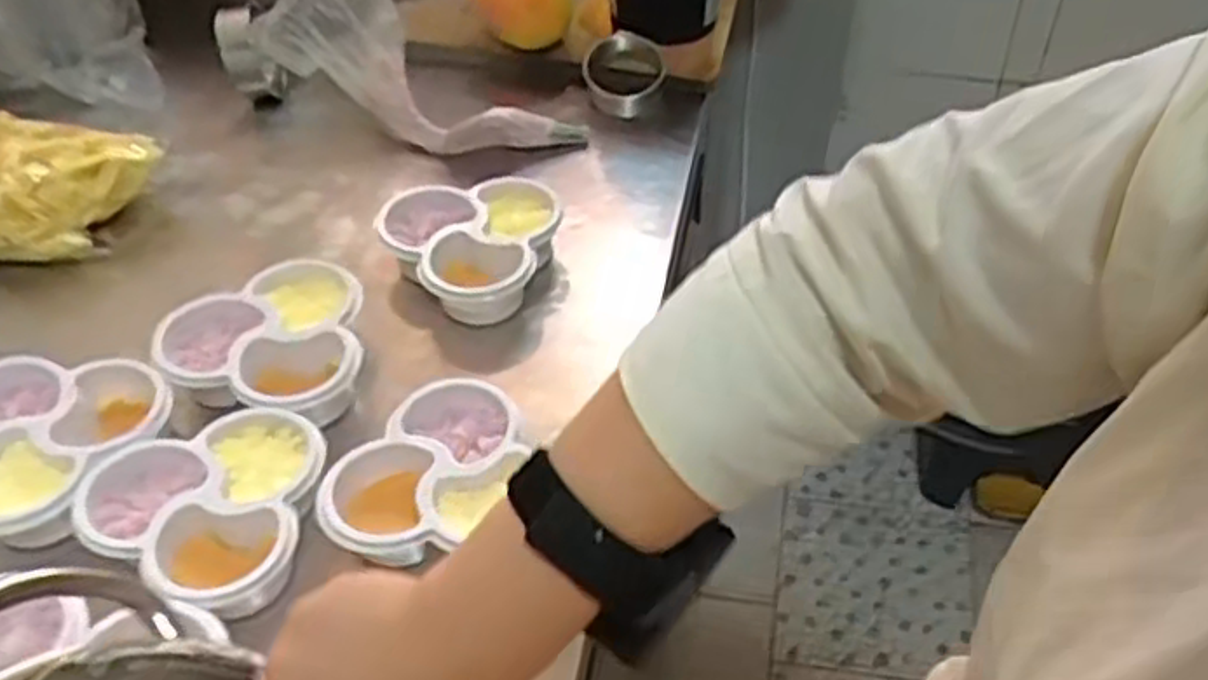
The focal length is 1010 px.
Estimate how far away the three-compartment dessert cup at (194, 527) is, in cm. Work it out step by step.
Edge pixels: (73, 510), (305, 510)
Actual size: about 14.8 cm
Size in the image = 305 - 73 = 232 px
Depth = focal length * actual size / size in the image = 1010 * 14.8 / 232 = 64.4 cm
